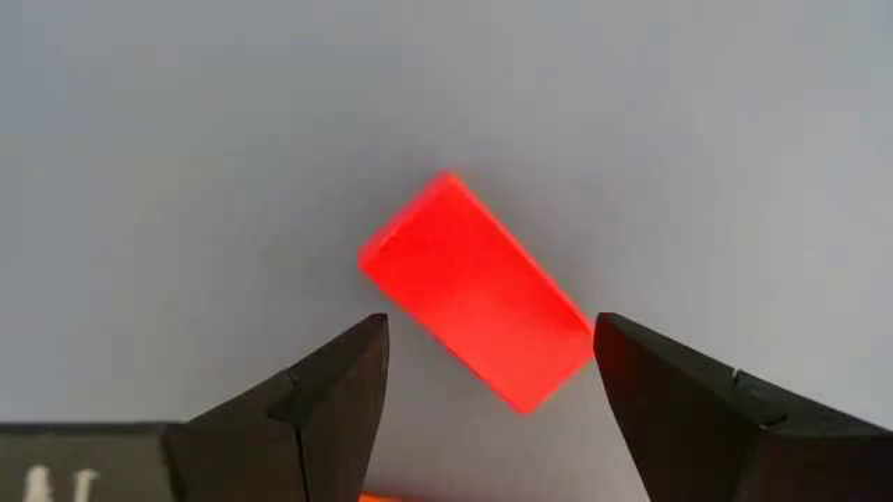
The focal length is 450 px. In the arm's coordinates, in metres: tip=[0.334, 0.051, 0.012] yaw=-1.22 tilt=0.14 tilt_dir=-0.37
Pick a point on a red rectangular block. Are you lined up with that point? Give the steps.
Red rectangular block: at (473, 296)
Spot straight below the gripper: (489, 326)
Gap right in the picture ≈ -0.004 m
Gap up in the picture ≈ 0.009 m
Picture right, in the arm's axes = (cos(yaw), sin(yaw)) = (cos(-1.22), sin(-1.22)) = (0.344, -0.939)
Picture up, in the arm's axes = (-sin(yaw), cos(yaw)) = (0.939, 0.344)
Move = gap right * picture right + gap up * picture up = -0.004 * (0.344, -0.939) + 0.009 * (0.939, 0.344) = (0.007, 0.007) m
New position = tip + move = (0.334, 0.051) + (0.007, 0.007) = (0.341, 0.058) m
Distance to move = sqrt(0.007^2 + 0.007^2) = 0.010 m
Lined up (within 0.02 m)? 0.010 < 0.02, so yes
